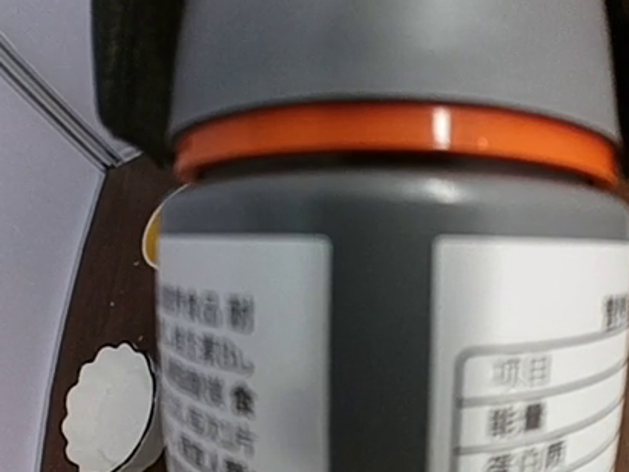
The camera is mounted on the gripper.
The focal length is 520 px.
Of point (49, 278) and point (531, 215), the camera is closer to point (531, 215).
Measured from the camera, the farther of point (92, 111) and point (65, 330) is point (92, 111).
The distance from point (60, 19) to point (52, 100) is 14.4 cm.
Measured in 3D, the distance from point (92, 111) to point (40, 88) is 9.7 cm.
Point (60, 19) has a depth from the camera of 64.7 cm.
